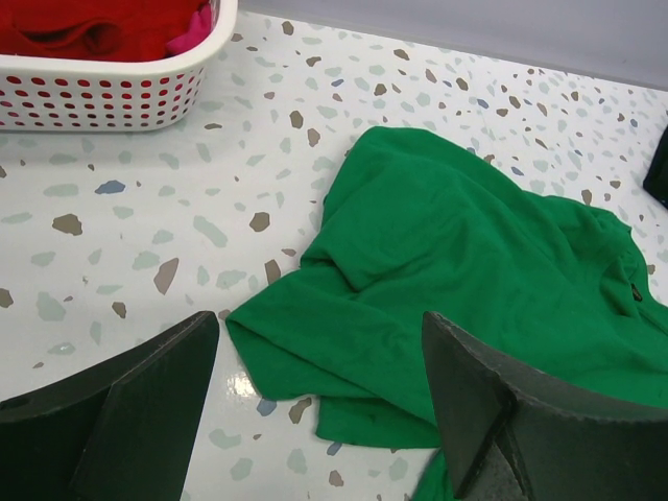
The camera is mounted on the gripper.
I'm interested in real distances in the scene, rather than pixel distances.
What distance is there between the point at [579, 170] and the point at [190, 138]?

Just about 41.9 cm.

How far is the green cloth near [469, 261] from where the picture was taken?

Approximately 30.9 cm.

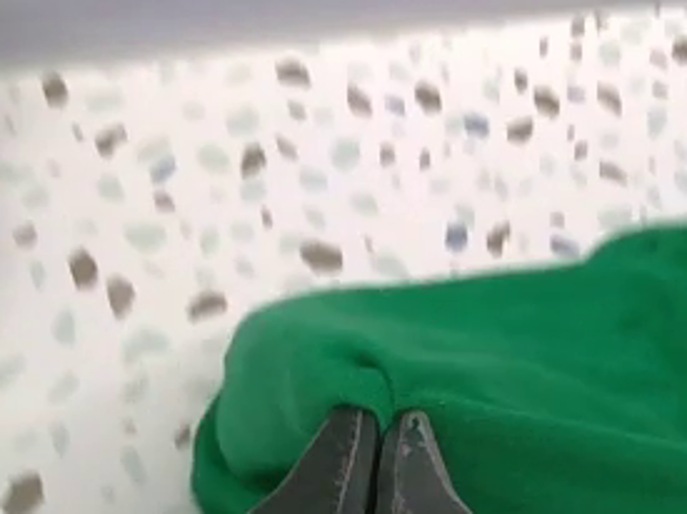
What distance is there between the point at [543, 16] and the point at [628, 190]?

Just about 14.4 cm.

How far is the green shirt near [623, 385] from where the picture was taken?

Approximately 43.2 cm.

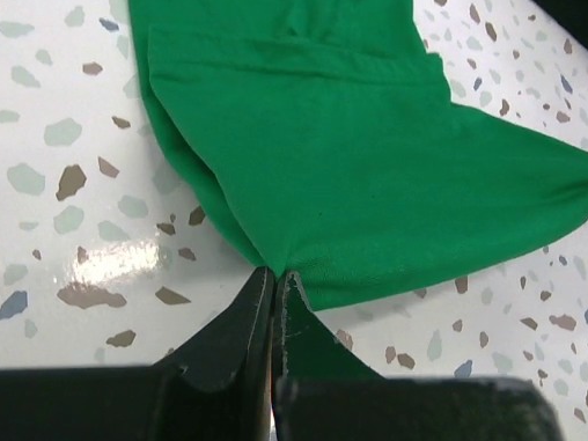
What distance is there between the green t-shirt near [329, 144] and the point at [225, 46]?

Just about 8.9 cm.

How far is the point at [125, 169] from where the picture was taken?

Approximately 24.6 cm.

